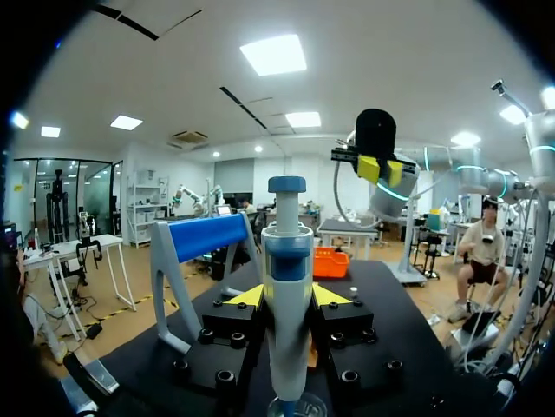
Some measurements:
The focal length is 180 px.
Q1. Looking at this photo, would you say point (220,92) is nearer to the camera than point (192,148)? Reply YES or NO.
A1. YES

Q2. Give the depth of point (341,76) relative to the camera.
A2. ~1.73 m

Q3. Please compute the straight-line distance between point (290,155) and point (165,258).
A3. ~5.80 m

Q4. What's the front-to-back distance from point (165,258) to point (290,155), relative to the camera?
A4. ~5.43 m

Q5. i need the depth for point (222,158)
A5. ~5.82 m

